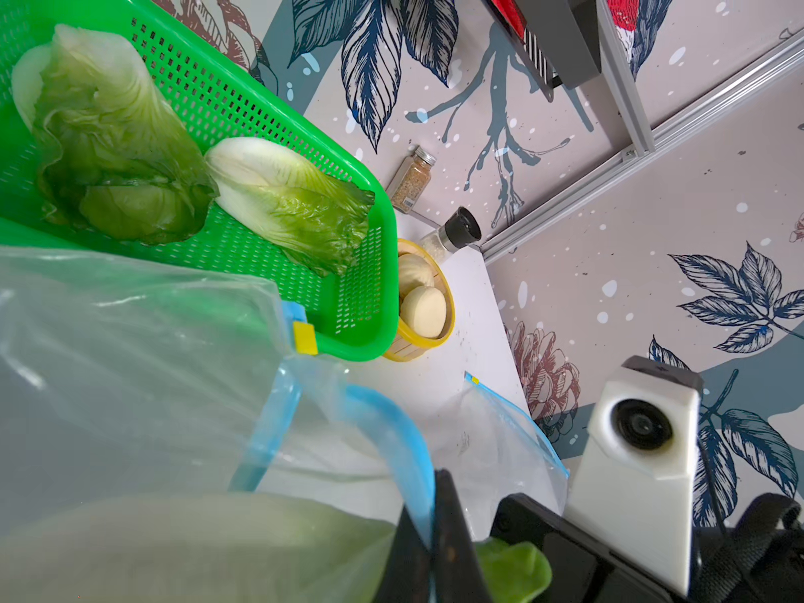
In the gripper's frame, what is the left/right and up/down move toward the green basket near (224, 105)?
8.7 in left; 3.7 in up
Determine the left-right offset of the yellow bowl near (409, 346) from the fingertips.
0.9 in left
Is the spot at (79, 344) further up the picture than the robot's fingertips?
yes
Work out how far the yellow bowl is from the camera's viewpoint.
approx. 18.5 in
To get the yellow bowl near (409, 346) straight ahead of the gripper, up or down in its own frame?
down
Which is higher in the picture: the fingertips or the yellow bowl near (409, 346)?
the yellow bowl near (409, 346)
